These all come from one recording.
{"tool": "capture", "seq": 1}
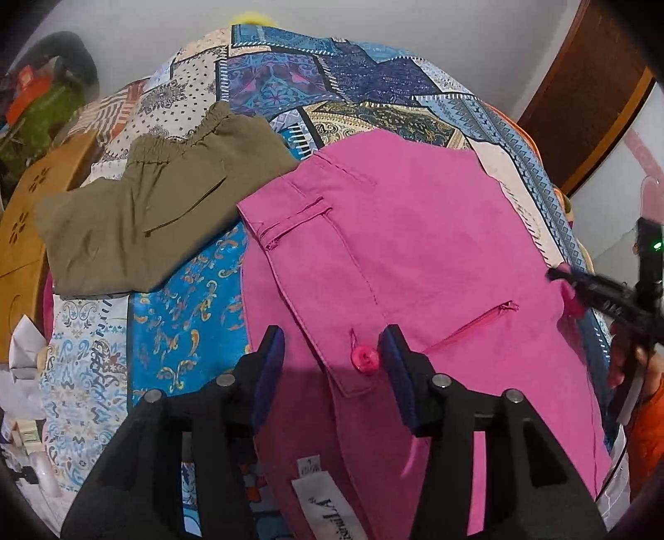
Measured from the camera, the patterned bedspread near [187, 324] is fifteen centimetres away.
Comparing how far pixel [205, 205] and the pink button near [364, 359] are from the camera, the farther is pixel [205, 205].
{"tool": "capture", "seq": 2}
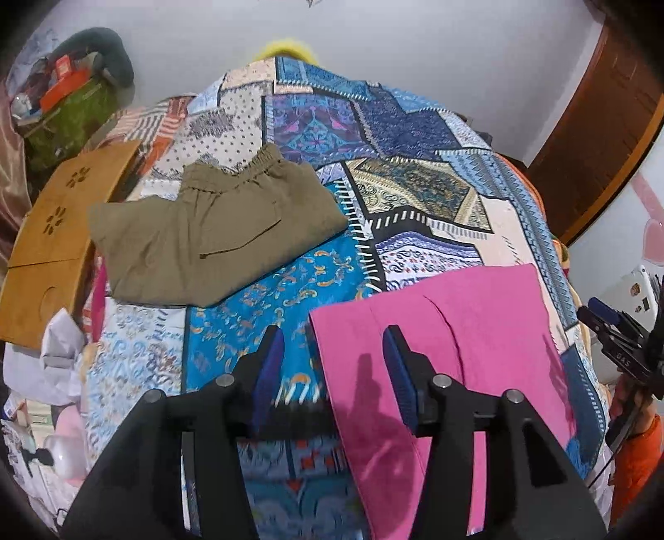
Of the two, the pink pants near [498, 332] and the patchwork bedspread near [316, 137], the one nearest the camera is the pink pants.
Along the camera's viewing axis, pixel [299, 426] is fifteen centimetres out.
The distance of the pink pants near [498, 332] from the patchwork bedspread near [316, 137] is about forty-four centimetres.
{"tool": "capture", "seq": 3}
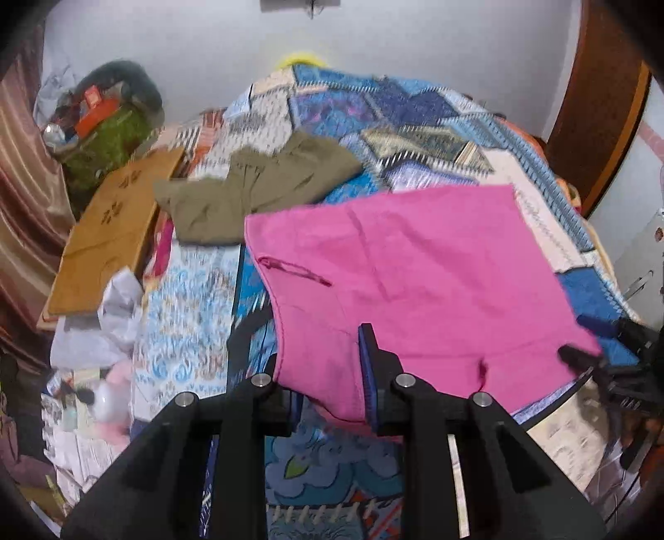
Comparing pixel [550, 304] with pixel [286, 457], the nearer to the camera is pixel [286, 457].
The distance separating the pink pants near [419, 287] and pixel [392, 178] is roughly eighteen centimetres.
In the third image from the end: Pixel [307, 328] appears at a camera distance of twelve centimetres.
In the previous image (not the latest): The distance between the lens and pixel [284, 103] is forty-five centimetres.
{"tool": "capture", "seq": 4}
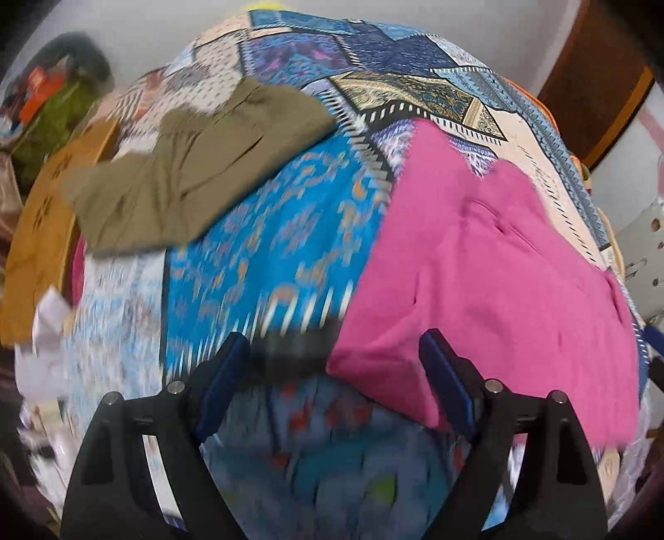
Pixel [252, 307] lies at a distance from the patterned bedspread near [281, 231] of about five centimetres.
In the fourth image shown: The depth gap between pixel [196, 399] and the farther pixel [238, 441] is three centimetres.
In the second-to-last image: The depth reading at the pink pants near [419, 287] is seventeen centimetres.
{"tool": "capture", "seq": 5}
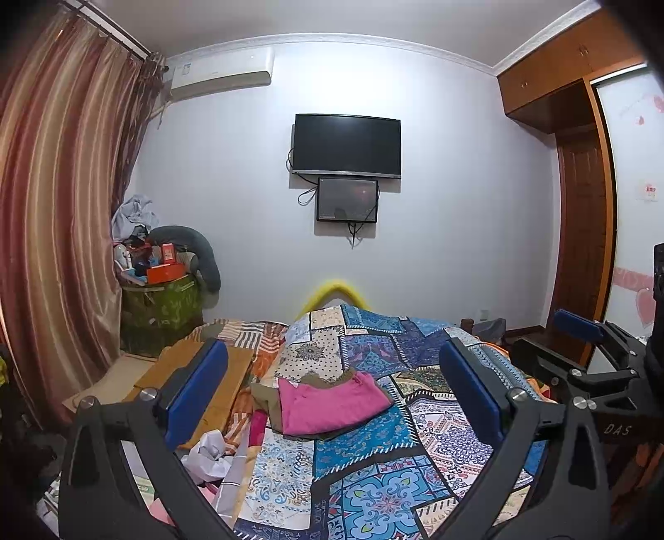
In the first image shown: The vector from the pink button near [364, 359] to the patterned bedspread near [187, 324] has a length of twelve centimetres.
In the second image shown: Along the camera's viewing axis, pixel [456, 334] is nineteen centimetres out.
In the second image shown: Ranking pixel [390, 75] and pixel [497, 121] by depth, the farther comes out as pixel [497, 121].
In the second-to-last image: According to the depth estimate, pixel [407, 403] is nine centimetres from the camera.
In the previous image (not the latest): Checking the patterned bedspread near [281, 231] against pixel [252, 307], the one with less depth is pixel [252, 307].
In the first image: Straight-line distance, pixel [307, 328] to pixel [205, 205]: seventeen centimetres.
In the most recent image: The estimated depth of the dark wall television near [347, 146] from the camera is one hundred fifty-six centimetres.
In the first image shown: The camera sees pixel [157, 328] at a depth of seventeen centimetres.
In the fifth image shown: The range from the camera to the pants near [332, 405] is fifty-five centimetres.
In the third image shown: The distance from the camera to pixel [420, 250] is nineteen centimetres.
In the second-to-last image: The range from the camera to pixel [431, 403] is nine centimetres.
